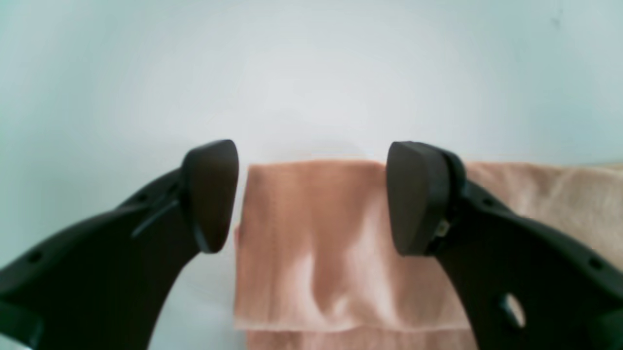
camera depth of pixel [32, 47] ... 17.3 centimetres
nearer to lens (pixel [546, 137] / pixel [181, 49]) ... pixel [546, 137]
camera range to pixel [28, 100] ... 16.7 centimetres
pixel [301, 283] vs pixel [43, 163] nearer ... pixel [301, 283]
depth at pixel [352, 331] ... 11.8 centimetres
